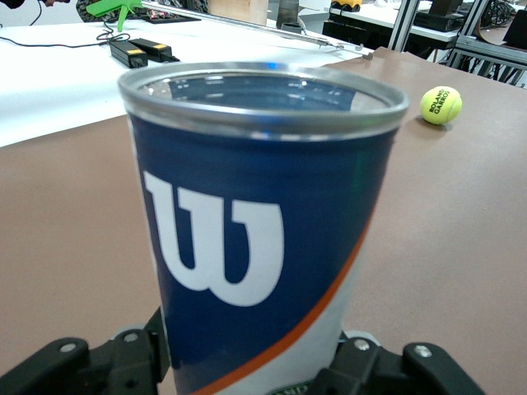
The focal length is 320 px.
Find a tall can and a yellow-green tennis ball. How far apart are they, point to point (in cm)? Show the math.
Tall can: at (262, 156), depth ≈ 7.1 cm
Yellow-green tennis ball: at (441, 103), depth ≈ 57.3 cm
Gap across the image ≈ 36.0 cm
Depth gap = 57.3 − 7.1 = 50.2 cm
Straight-line distance = √(gap across the image² + depth gap²) = √(36.0² + 50.2²) = 61.8 cm
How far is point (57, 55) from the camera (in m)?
0.70
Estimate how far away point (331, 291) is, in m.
0.09
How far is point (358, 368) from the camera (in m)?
0.10
